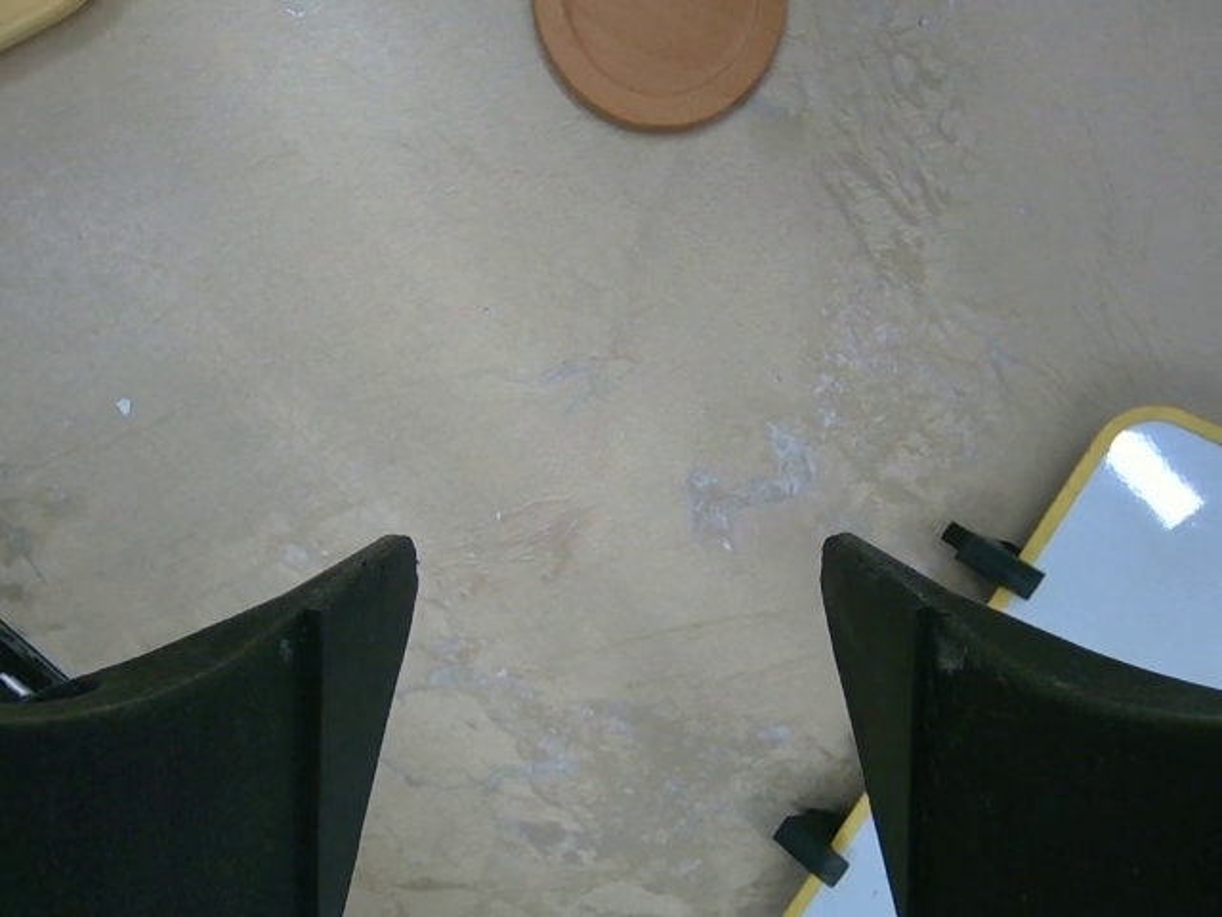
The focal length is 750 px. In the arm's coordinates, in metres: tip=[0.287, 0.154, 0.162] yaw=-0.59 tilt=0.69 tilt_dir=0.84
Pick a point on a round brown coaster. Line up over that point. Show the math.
Round brown coaster: at (646, 62)
Where the gripper would land: (578, 427)
Gap right in the image ≈ 0.026 m
Gap up in the image ≈ 0.132 m
Image right, in the arm's axes = (cos(yaw), sin(yaw)) = (cos(-0.59), sin(-0.59)) = (0.831, -0.556)
Image up, in the arm's axes = (-sin(yaw), cos(yaw)) = (0.556, 0.831)
Move = gap right × image right + gap up × image up = 0.026 × (0.831, -0.556) + 0.132 × (0.556, 0.831) = (0.095, 0.095) m
New position = tip + move = (0.287, 0.154) + (0.095, 0.095) = (0.382, 0.249) m
Length of the move = √(0.095² + 0.095²) = 0.134 m
Lined up to begin with (within 0.02 m)? 0.134 ≥ 0.02, so no
